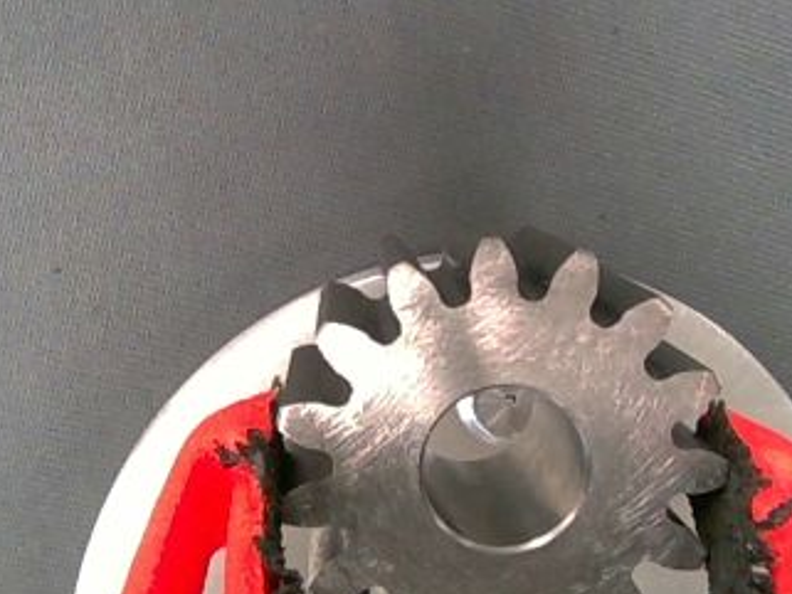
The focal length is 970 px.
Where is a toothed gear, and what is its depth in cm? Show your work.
Location: (479, 351)
Edge pixels: (325, 475), (691, 441)
Span in pixels = √((691 - 325)² + (475 - 441)²) = 368 px
True span ≈ 3.4 cm
Depth = focal length · true span / span in pixels = 970 · 3.4 / 368 = 9.0 cm
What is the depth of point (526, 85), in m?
0.17
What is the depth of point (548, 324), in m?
0.09
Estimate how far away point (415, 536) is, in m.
0.09
